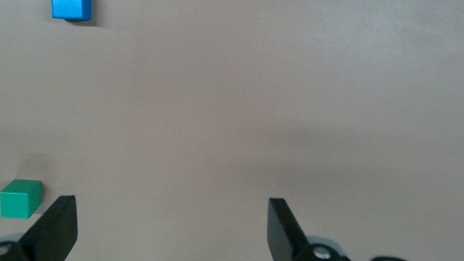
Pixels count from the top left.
- is the gripper right of the blue cube
= yes
- Along the direction of approach, how far does the blue cube lie ahead of the tips? Answer in centimetres. Leave out the unit.
= 36.4
- Determine the vertical component, in the gripper camera image, of the blue cube's offset from the gripper's pointing line. Answer in centimetres.
= 15.2 up
